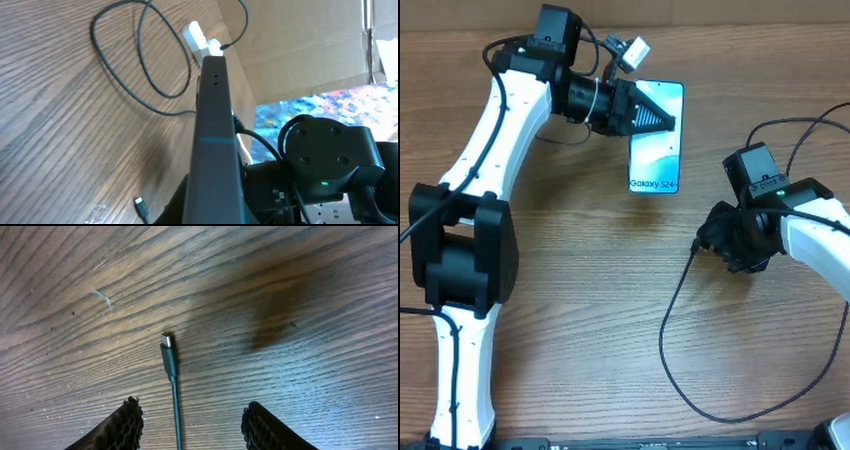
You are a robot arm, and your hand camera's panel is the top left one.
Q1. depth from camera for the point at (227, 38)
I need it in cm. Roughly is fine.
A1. 77

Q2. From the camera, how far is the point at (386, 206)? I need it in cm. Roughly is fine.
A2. 19

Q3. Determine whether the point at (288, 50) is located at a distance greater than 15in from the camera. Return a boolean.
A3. true

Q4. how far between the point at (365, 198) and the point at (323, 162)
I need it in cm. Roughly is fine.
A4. 8

